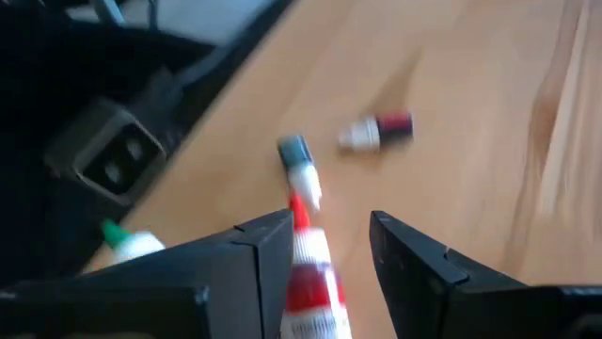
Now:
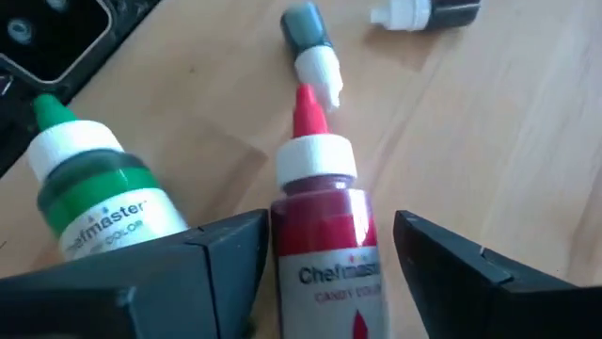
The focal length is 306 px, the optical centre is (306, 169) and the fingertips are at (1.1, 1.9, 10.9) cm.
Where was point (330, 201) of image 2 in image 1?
[314, 280]
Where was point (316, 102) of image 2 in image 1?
[303, 207]
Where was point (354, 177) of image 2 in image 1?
[328, 262]
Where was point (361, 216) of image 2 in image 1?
[334, 287]
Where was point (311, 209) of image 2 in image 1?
[303, 285]
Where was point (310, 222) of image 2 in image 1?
[300, 293]
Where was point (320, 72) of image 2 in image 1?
[304, 184]
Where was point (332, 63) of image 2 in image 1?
[313, 177]
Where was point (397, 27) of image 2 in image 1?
[358, 150]
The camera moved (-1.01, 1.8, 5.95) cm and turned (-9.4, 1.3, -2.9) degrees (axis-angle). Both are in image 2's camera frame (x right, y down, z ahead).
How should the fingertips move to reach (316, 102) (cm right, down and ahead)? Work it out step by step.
Same point in image 1: (303, 207)
Lens distortion: small
Corrected for the turn = (303, 207) rotated by (9.4, -1.3, 2.9) degrees = (295, 156)
Disparity in y = 156 - 102 = 54 px
Pixels from centre = 156 - 169 = -13 px
Depth = (focal length * move down - pixels from centre * move ahead) / disparity = (306 * 1.8 - (-13) * 5.95) / 54 = (550.8 - (-77.35)) / 54 = 628.15 / 54 = 11.6 cm
Right of the camera = (x - centre x) * depth / focal length = (316 - 306) * 11.6 / 306 = 0.4 cm
Down from the camera = (y - centre y) * depth / focal length = (102 - 169) * 11.6 / 306 = -2.5 cm
Offset = (right, down, depth) - fingertips = (0.4, -2.5, 11.6) - (1.1, 1.9, 10.9) = (-0.7, -4.4, 0.7) cm
Between the fingers? no
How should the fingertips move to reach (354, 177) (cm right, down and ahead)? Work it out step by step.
Same point in image 1: (328, 262)
Lens distortion: small
Corrected for the turn = (328, 262) rotated by (9.4, -1.3, 2.9) degrees = (317, 210)
Disparity in x = 317 - 354 = -37 px
Pixels from centre = 317 - 306 = 11 px
Depth = (focal length * move right - pixels from centre * move ahead) / disparity = (306 * (-1.01) - 11 * 5.95) / (-37) = (-309.06 - 65.45) / (-37) = -374.51 / (-37) = 10.1 cm
Right of the camera = (x - centre x) * depth / focal length = (354 - 306) * 10.1 / 306 = 1.6 cm
Down from the camera = (y - centre y) * depth / focal length = (177 - 169) * 10.1 / 306 = 0.3 cm
Offset = (right, down, depth) - fingertips = (1.6, 0.3, 10.1) - (1.1, 1.9, 10.9) = (0.5, -1.6, -0.8) cm
Between the fingers? maybe
